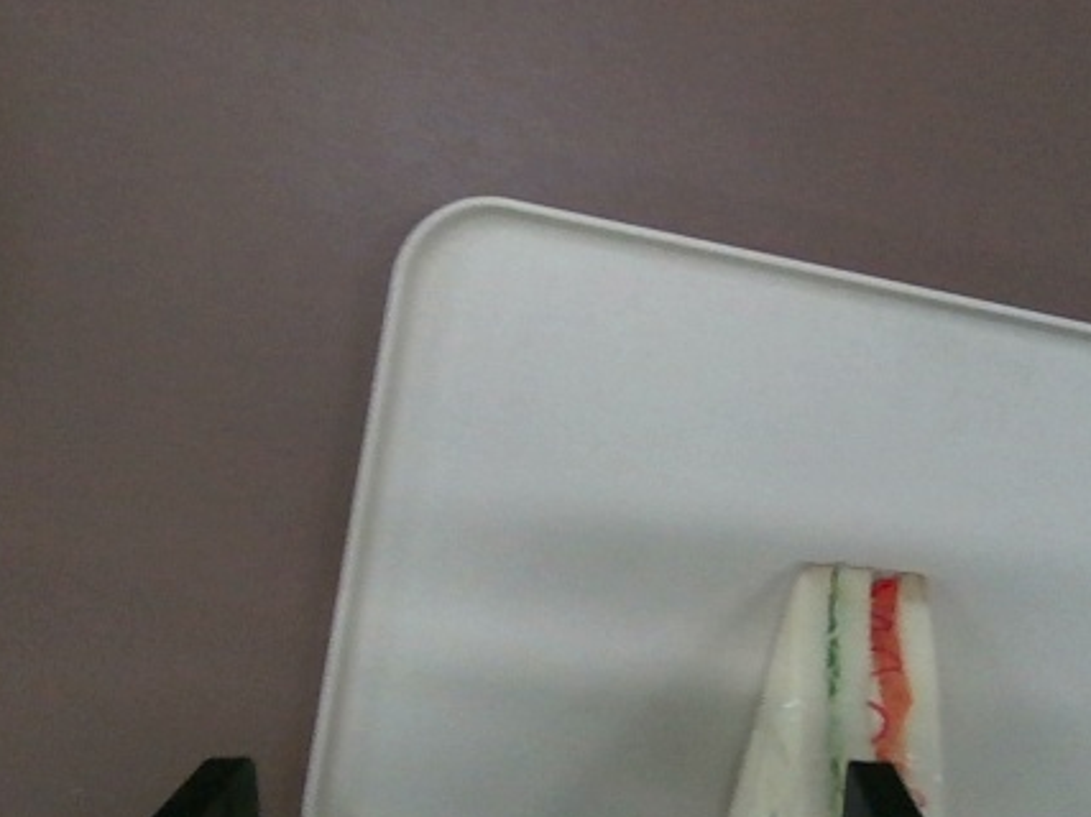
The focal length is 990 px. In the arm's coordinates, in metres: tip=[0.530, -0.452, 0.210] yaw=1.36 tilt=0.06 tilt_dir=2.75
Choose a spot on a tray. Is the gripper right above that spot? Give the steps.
Tray: pixel (629, 419)
Going straight down, the gripper lands at: (591, 540)
Gap right in the picture ≈ 0.015 m
Gap up in the picture ≈ 0.045 m
Picture right, in the arm's axes = (cos(yaw), sin(yaw)) = (cos(1.36), sin(1.36)) = (0.209, 0.978)
Picture up, in the arm's axes = (-sin(yaw), cos(yaw)) = (-0.978, 0.209)
Move = gap right · picture right + gap up · picture up = 0.015 · (0.209, 0.978) + 0.045 · (-0.978, 0.209) = (-0.041, 0.024) m
New position = tip + move = (0.530, -0.452) + (-0.041, 0.024) = (0.489, -0.428) m
Length of the move = √((-0.041)² + 0.024²) = 0.048 m
Lined up (within 0.02 m)? 0.048 ≥ 0.02, so no
